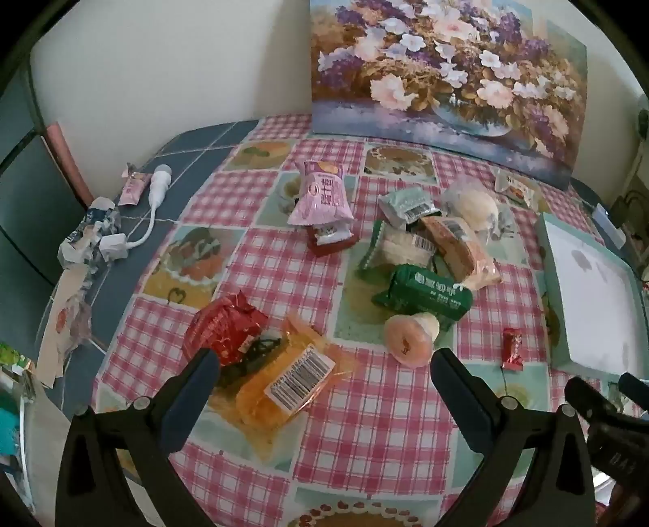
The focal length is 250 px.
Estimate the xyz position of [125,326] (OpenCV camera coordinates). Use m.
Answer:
(-0.244, 0.060, 0.230)

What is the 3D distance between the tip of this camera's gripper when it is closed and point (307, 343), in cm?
5.1

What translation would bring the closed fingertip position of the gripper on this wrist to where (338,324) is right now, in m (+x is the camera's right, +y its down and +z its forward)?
(0.014, 0.007, 0.093)

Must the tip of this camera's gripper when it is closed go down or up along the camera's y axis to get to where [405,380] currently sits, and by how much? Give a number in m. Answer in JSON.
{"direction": "down", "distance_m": 0.052}

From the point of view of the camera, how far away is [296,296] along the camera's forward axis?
9.52 inches

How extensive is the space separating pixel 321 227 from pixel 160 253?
0.226m

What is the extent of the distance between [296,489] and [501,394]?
19.6cm

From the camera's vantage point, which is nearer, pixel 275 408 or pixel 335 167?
pixel 275 408

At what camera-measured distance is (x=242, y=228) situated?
0.300m

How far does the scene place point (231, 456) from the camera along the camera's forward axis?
6.11 inches

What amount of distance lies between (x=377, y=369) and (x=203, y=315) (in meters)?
0.156

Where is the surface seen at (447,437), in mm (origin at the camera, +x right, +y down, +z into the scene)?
(103, 131, 156)

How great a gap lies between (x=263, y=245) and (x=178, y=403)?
232 mm

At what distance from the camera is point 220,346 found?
0.614 feet

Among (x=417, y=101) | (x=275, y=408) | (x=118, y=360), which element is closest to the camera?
(x=275, y=408)

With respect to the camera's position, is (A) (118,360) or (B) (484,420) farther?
(A) (118,360)

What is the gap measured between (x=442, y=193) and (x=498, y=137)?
0.760 feet

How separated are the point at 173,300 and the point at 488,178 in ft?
1.684

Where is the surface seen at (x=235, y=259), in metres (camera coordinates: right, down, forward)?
(-0.100, -0.021, 0.273)

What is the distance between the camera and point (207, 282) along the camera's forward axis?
0.258 m

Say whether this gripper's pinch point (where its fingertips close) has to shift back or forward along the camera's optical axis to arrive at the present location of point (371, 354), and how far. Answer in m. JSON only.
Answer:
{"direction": "forward", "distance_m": 0.075}

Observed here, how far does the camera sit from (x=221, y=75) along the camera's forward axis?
0.430 m

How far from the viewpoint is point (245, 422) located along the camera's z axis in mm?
139

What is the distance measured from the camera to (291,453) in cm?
16.0

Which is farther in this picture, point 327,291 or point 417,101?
point 417,101

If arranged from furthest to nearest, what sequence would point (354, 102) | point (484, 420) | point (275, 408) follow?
point (354, 102) → point (275, 408) → point (484, 420)

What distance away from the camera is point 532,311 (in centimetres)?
20.8
